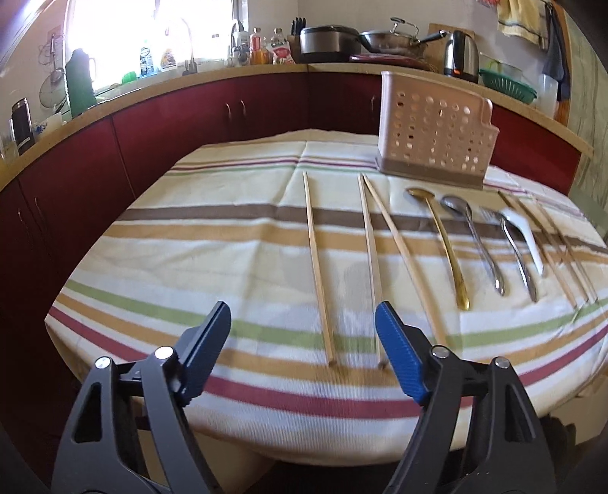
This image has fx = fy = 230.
- greater camera distance (the striped tablecloth @ (190,247), the counter @ (192,79)): The counter
- Distance (the perforated beige utensil basket @ (433,129), the gold spoon @ (445,247)): 17 centimeters
- depth at the perforated beige utensil basket @ (433,129): 24 centimeters
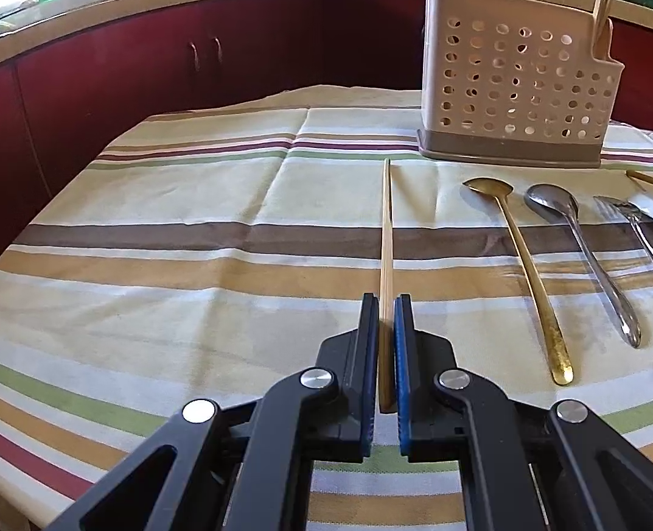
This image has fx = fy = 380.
- greater camera distance (the gold spoon @ (542,301), point (221,84)): Point (221,84)
- Distance (the perforated utensil holder @ (515,89), the gold spoon @ (542,301)): 18 centimeters
- depth at the striped tablecloth @ (173,246): 23 centimeters
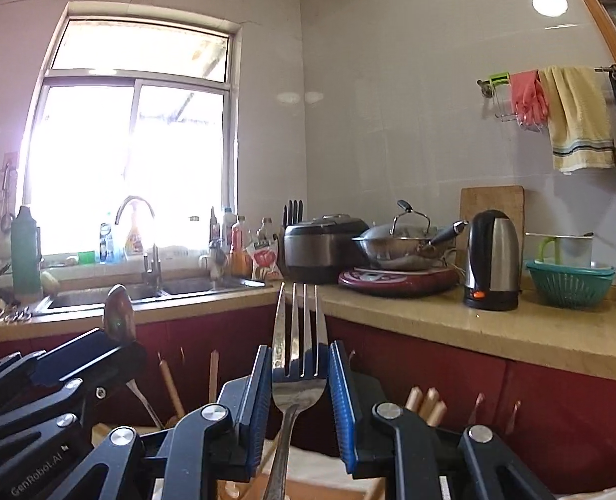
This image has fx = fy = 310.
- greater camera distance (point (411,168), the kitchen counter @ (532,331)): Point (411,168)
- Distance (the kitchen counter @ (532,331), the steel fork @ (298,392)): 54 centimeters
- depth at the steel fork @ (298,392): 10 centimeters
